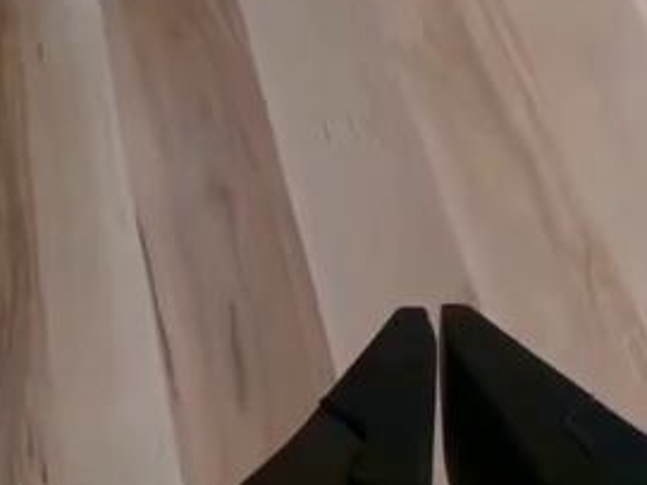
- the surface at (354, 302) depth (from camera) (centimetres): 22
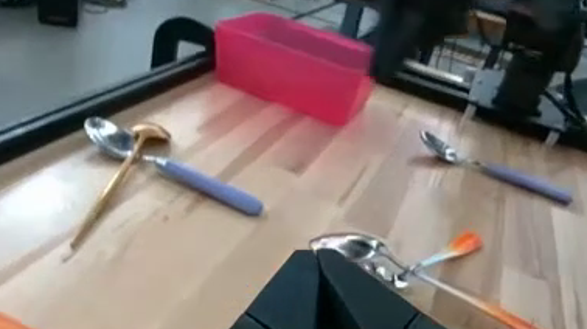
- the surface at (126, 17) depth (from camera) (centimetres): 384
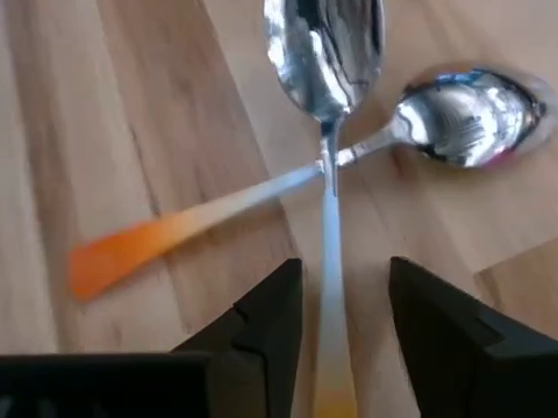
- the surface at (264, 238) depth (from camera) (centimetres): 12
